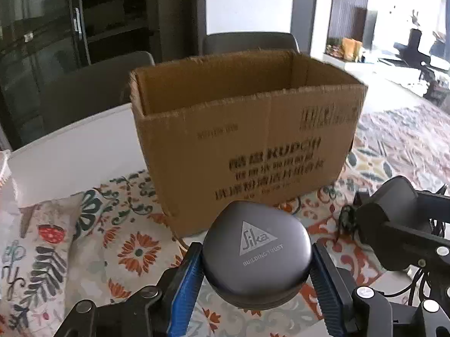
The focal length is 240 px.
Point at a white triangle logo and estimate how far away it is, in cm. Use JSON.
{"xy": [254, 240], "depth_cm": 10.5}
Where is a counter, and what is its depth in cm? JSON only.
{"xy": [133, 253], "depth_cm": 23.3}
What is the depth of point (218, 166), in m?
0.20
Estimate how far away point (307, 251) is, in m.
0.10
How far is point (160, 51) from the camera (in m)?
1.29
